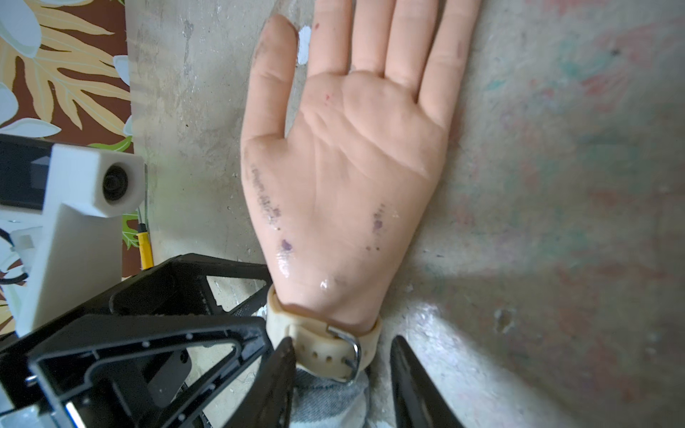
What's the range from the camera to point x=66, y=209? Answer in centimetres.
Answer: 11.5 centimeters.
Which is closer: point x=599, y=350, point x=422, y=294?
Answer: Point x=599, y=350.
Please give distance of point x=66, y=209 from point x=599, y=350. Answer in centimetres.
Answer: 22.1 centimeters.
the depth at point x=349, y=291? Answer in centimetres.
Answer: 9.4 centimeters.
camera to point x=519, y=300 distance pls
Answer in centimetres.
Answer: 8.9 centimeters.
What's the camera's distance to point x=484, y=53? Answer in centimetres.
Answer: 9.1 centimeters.
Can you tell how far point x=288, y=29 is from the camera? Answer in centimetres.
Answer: 10.2 centimeters.
